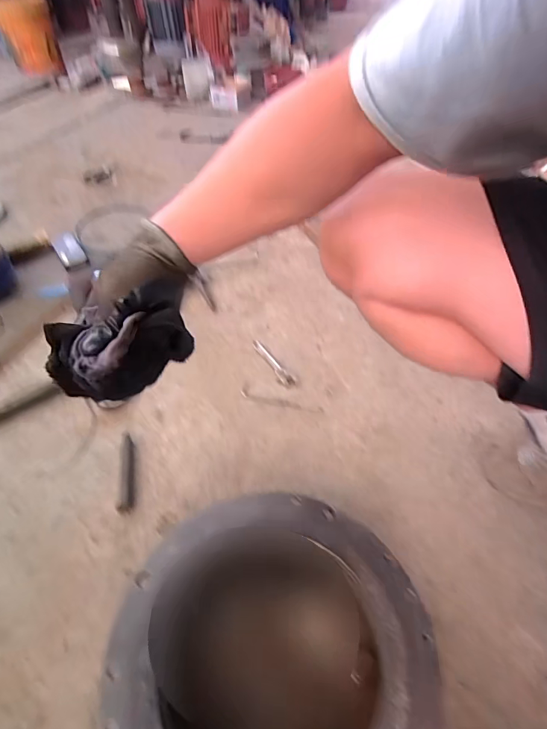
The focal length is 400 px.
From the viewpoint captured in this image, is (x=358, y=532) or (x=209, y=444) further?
(x=209, y=444)

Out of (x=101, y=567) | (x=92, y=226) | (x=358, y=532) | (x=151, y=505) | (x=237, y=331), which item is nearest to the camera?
(x=358, y=532)

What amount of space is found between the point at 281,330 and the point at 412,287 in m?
0.493

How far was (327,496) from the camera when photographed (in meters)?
0.655

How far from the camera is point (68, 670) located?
50.5 centimetres

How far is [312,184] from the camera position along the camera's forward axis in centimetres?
37.0

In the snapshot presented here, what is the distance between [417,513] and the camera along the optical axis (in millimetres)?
639

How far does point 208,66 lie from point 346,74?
2.381 m

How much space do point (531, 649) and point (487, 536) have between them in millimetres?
143

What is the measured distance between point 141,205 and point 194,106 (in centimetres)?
102.2

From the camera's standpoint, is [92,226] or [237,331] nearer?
[237,331]

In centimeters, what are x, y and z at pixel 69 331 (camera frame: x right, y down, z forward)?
(-19.8, -3.2, 38.8)

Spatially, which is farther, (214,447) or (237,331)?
(237,331)

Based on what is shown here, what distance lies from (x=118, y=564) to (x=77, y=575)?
0.183 ft

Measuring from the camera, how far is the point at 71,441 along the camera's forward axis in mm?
723

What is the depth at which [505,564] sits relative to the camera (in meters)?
0.584

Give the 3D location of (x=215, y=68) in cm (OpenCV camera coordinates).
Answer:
(-32.3, -166.0, 225.1)

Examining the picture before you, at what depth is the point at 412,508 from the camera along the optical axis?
643 millimetres

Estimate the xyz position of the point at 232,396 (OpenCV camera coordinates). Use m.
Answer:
(-0.079, 0.062, 0.782)

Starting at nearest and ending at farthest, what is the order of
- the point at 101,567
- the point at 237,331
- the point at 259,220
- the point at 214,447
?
the point at 259,220 < the point at 101,567 < the point at 214,447 < the point at 237,331

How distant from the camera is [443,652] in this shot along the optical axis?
0.515m

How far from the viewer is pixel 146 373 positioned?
1.409 ft

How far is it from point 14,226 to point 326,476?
1.284 meters
